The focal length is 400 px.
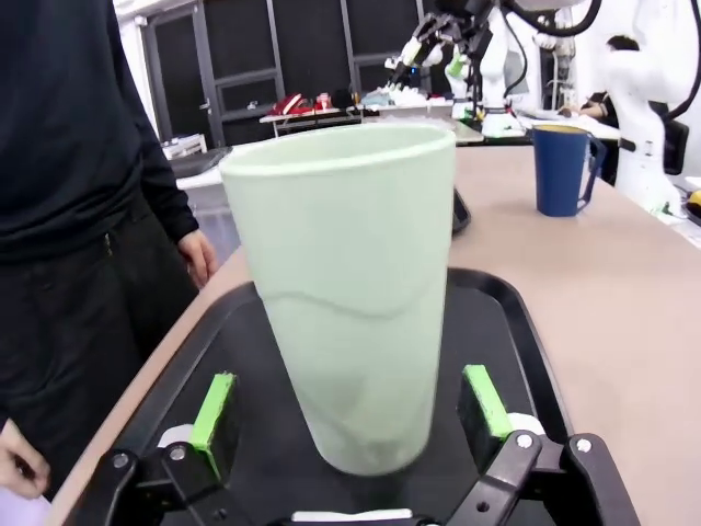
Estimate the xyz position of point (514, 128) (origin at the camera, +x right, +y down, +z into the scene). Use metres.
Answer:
(0.806, -0.692, 1.745)

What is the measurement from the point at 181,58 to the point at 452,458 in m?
5.398

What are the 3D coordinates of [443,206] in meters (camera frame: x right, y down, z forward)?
(0.030, -0.021, 0.125)

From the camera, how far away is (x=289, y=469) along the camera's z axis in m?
0.194

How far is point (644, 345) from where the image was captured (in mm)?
238

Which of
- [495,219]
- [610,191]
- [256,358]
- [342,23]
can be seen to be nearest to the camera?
[256,358]

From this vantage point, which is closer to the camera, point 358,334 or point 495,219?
point 358,334

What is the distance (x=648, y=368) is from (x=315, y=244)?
0.838 feet

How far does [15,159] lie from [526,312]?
17.18 inches

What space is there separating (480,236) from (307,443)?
32.4 centimetres

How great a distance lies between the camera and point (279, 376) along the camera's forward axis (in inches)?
10.42

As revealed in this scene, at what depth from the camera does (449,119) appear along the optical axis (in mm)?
2274

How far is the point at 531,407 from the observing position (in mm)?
211

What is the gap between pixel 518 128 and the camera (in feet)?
5.693

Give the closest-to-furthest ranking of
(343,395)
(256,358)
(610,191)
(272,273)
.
(272,273) < (343,395) < (256,358) < (610,191)

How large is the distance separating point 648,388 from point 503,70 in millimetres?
1880

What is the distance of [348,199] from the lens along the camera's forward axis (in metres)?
0.106

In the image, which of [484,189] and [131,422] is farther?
[484,189]

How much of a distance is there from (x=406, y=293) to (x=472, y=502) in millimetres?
71

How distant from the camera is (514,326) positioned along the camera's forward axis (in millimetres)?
277

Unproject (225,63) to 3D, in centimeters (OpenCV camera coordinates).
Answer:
(-154.2, -256.4, 428.6)

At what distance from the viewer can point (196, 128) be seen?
4681 millimetres

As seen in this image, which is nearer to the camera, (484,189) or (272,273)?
(272,273)
